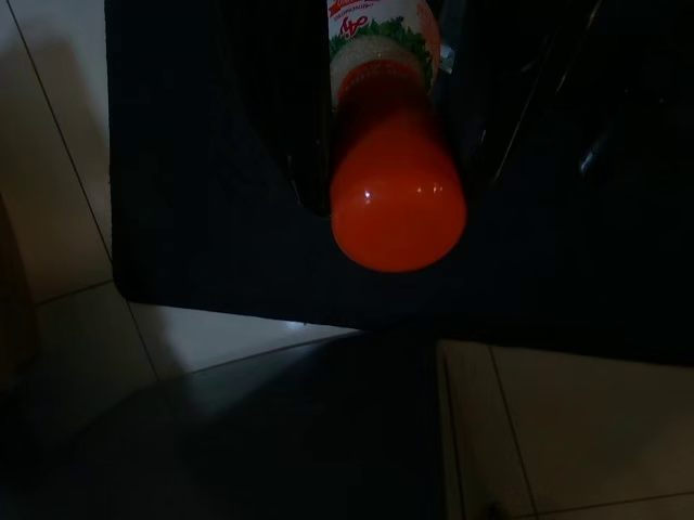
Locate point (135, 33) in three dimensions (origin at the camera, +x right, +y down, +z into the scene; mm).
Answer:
(-324, -360, 655)

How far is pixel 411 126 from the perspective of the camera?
0.245 feet

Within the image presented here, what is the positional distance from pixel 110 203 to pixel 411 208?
2.568ft

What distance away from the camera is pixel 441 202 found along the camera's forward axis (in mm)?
69

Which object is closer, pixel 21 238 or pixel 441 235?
pixel 441 235

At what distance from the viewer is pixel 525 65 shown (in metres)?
0.061

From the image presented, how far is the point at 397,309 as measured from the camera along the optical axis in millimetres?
687

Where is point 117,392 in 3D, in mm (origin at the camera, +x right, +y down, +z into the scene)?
(-442, 241, 828)

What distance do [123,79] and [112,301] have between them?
382 millimetres

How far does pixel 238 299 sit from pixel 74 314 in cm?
34.0

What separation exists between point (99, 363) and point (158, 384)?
0.134 meters

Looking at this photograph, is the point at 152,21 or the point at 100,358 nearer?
the point at 152,21

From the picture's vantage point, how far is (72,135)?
709 millimetres

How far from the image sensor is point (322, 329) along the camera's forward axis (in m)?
0.712

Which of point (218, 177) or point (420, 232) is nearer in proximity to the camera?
point (420, 232)

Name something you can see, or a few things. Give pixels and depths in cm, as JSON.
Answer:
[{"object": "orange bottle", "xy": [398, 183], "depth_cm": 6.9}]

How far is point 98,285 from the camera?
2.554 feet

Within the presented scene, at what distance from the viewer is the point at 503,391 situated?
70.7 centimetres
